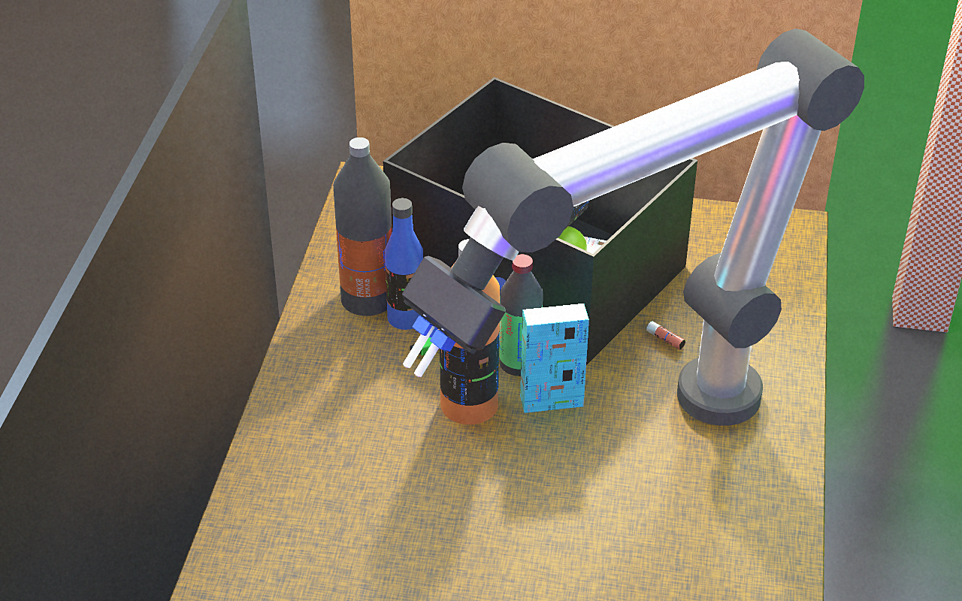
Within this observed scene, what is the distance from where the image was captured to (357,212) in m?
2.516

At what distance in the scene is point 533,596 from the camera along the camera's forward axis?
87.60 inches

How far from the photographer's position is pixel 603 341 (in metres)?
2.589

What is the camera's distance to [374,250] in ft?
8.433

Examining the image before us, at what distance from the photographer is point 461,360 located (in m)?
2.385

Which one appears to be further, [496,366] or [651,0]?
[651,0]

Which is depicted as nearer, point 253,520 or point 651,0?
point 253,520

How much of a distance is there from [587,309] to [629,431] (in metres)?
0.196

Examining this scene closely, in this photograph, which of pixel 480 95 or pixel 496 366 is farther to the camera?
pixel 480 95

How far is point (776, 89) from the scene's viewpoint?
6.991 ft

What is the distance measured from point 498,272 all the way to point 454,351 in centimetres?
24.1

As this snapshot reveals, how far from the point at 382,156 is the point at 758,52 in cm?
75.1

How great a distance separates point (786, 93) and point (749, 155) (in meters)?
0.890

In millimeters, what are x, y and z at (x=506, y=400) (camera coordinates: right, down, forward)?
(39, 153, 2509)

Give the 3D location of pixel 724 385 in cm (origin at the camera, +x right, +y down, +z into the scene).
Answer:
(36.3, 12.7, 244.7)

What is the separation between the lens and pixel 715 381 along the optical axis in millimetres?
2446

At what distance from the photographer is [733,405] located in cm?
245.4
